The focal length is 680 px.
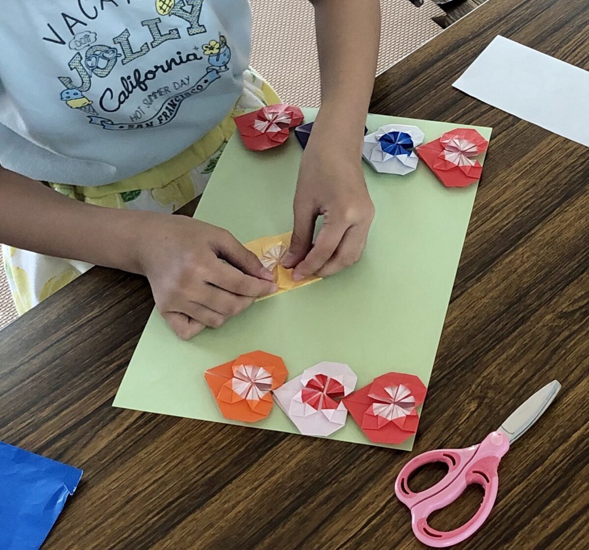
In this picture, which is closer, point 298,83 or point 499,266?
point 499,266

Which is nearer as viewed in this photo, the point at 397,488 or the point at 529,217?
the point at 397,488

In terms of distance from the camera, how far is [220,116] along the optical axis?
29.6 inches

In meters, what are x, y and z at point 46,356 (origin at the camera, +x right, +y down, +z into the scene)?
(-0.20, 0.07, 0.54)

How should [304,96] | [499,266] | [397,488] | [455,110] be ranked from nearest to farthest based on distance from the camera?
[397,488] → [499,266] → [455,110] → [304,96]

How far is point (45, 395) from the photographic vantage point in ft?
1.72

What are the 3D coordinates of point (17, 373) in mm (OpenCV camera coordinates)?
(-219, 78, 538)

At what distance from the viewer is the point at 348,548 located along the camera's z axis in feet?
1.43

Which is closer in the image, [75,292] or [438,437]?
[438,437]

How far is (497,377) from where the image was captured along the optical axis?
1.60 feet

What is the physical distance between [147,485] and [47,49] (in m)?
0.40

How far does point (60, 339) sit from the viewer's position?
551 millimetres

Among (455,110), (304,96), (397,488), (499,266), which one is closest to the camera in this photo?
(397,488)

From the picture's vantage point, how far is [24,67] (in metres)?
0.62

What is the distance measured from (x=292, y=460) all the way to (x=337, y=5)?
1.50 ft

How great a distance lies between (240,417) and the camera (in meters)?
0.49

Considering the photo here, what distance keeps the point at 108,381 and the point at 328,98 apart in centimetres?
33

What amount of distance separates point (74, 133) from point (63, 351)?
0.82ft

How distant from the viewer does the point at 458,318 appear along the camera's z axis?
52 centimetres

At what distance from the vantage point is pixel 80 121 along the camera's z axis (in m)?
0.68

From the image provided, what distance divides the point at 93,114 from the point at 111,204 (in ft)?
0.36

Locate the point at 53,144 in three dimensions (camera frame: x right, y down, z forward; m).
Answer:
(-0.24, -0.13, 0.69)

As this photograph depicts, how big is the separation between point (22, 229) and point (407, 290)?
1.16 ft
